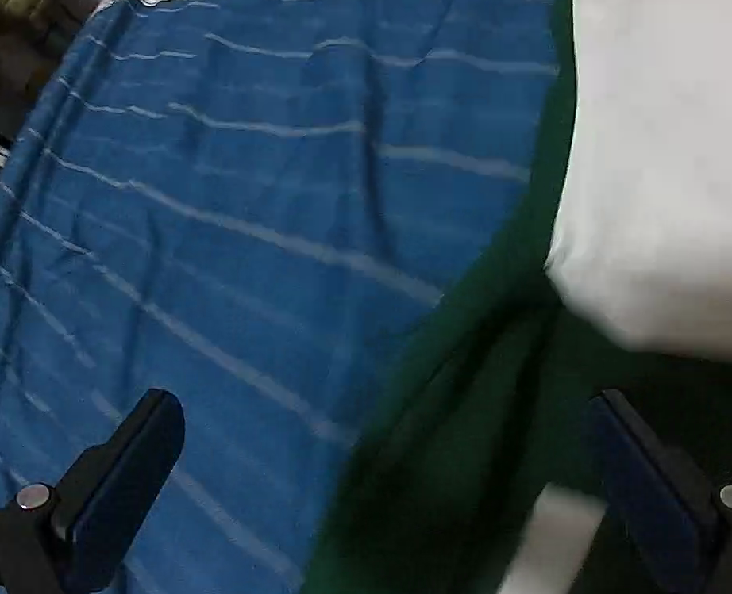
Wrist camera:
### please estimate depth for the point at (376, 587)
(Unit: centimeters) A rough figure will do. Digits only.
15

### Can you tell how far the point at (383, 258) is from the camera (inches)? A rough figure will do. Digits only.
8

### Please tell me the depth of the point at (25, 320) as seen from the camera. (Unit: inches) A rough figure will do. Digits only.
13

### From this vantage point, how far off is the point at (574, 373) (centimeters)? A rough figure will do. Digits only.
15

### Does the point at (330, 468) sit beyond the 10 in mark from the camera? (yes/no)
no

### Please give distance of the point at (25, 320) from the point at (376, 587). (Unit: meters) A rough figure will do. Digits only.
0.35

